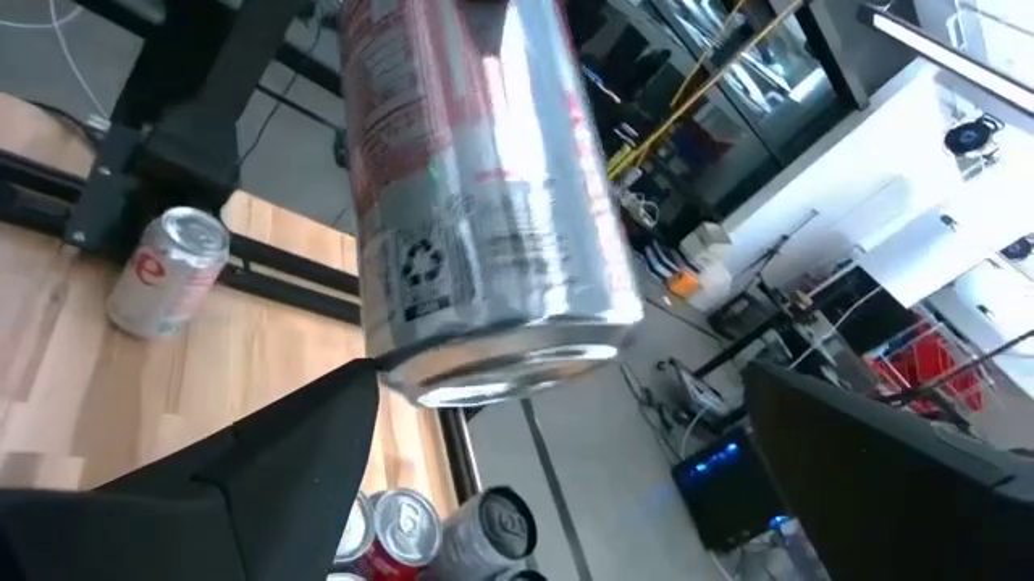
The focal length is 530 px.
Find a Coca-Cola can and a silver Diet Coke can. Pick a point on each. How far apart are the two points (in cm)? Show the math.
Coca-Cola can: at (173, 267), depth ≈ 44.7 cm
Silver Diet Coke can: at (504, 307), depth ≈ 10.6 cm
Difference in the image plane ≈ 30.1 cm
Depth difference = 44.7 − 10.6 = 34.1 cm
Distance = √(difference in the image plane² + depth difference²) = √(30.1² + 34.1²) = 45.5 cm
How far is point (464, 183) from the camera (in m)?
0.113
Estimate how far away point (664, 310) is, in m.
4.769
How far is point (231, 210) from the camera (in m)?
0.686
